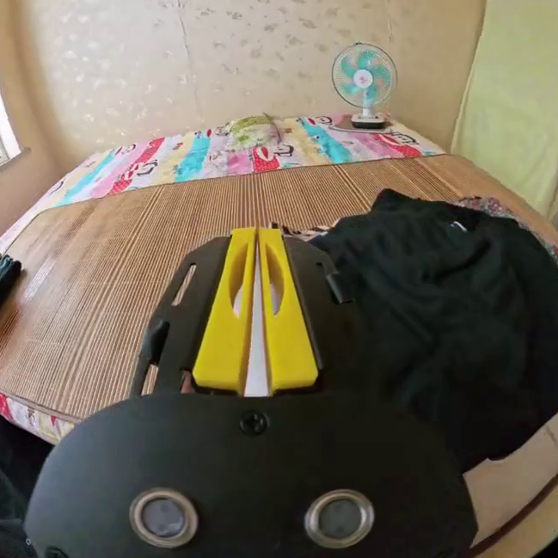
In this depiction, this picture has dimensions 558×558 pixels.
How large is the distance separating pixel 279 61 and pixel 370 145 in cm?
76.6

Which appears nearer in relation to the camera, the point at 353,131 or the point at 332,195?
the point at 332,195

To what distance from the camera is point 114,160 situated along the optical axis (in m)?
1.060

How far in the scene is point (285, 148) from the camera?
0.949 m

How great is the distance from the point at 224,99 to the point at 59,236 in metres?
1.170

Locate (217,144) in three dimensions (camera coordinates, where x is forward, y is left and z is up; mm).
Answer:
(1051, 299, 661)

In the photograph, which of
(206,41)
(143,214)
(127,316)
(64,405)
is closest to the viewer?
(64,405)

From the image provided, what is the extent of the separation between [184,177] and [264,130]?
50.5cm

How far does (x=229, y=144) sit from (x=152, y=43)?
2.799 ft

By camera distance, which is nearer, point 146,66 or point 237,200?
point 237,200

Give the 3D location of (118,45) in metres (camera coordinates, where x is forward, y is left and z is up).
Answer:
(0.768, 0.936, 1.349)

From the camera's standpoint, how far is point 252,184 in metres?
0.737

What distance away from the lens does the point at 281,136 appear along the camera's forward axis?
1.072 m

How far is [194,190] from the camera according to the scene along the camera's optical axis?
72.9cm

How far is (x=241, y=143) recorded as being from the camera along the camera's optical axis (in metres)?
1.013

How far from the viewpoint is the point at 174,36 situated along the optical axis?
0.822 meters

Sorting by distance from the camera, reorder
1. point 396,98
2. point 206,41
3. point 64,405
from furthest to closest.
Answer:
point 396,98 > point 206,41 > point 64,405

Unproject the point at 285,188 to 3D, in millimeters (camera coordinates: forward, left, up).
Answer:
(707, -24, 274)

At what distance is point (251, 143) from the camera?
1.003 meters

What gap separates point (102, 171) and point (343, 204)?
3.919ft

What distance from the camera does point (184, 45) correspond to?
877 mm

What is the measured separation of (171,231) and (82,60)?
1537mm
